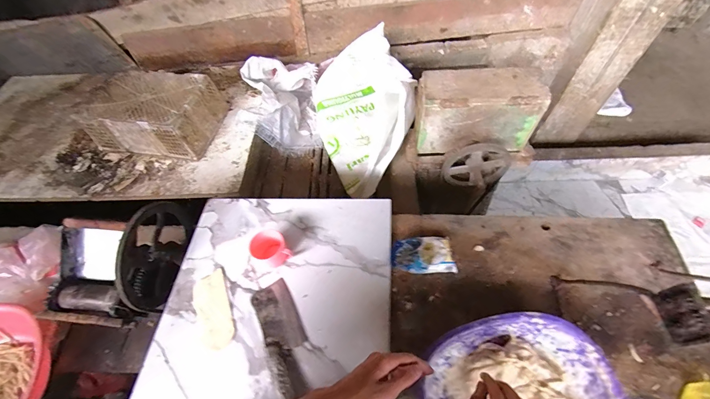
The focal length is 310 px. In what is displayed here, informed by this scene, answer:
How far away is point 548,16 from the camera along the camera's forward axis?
155.4cm

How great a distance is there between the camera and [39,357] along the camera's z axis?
2.928 feet

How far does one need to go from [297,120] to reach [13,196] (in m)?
1.122

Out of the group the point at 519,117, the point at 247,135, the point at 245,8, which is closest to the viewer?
the point at 519,117

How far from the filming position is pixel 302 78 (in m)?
1.464

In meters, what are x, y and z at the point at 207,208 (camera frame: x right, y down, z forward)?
(-0.396, 0.026, 0.836)

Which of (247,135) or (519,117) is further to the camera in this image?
(247,135)

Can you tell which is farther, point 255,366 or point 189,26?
point 189,26

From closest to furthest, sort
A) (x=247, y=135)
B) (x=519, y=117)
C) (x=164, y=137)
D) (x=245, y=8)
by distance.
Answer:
1. (x=519, y=117)
2. (x=164, y=137)
3. (x=247, y=135)
4. (x=245, y=8)

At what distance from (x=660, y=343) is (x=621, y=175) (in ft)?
4.931

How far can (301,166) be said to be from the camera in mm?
1420

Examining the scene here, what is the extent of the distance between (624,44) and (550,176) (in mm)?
662

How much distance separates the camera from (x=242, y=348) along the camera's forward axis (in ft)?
2.070

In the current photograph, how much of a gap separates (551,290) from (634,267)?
0.190 meters

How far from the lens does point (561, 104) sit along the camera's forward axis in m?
1.690

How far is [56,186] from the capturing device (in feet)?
3.883

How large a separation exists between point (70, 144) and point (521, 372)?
67.43 inches

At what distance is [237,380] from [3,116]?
1.810m

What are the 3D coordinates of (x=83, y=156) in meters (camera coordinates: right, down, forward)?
(-1.130, -0.178, 1.292)

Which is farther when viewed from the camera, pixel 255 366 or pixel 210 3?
pixel 210 3

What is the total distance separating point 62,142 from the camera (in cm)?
129.8

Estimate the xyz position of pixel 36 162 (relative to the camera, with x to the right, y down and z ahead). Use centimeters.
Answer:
(-130.1, -15.2, 126.5)

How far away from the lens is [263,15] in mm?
1504
